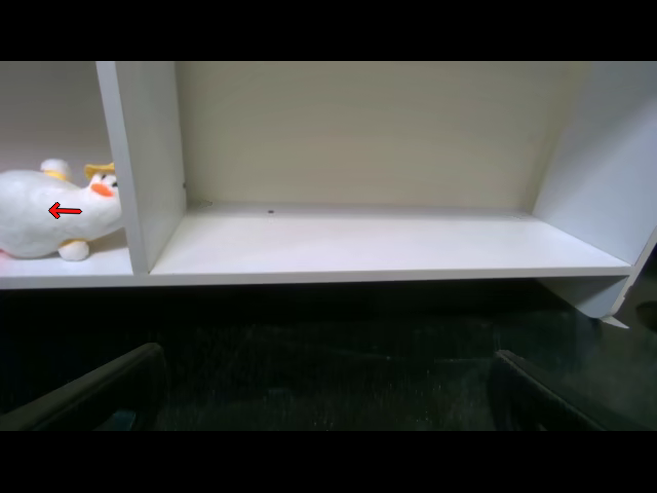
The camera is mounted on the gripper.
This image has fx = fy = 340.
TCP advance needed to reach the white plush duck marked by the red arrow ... 184 millimeters.
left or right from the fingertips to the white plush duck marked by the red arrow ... Left.
